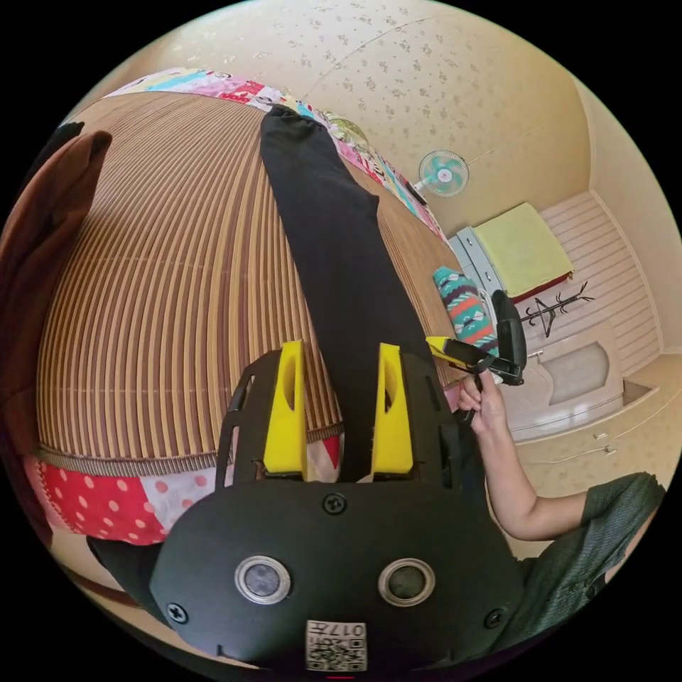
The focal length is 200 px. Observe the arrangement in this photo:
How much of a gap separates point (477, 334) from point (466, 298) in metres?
0.13

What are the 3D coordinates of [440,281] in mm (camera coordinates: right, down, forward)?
(341, -241, 643)

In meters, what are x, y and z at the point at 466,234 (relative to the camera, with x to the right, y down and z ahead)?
(1.449, -1.377, 1.899)

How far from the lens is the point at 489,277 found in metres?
1.77

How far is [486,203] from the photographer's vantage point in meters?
1.54

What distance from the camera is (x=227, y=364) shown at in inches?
6.05

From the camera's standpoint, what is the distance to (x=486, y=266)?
1.78m

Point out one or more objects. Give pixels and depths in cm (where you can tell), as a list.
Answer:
- polka-dot quilt (106, 504)
- teal patterned roll (466, 309): 60.2 cm
- fan (442, 172)
- black pants (334, 249)

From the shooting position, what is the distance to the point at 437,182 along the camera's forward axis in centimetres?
112.5

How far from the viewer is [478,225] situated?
1879 mm

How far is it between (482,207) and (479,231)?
1.057ft

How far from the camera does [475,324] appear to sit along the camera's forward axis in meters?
0.59

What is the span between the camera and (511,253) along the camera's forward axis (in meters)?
1.66
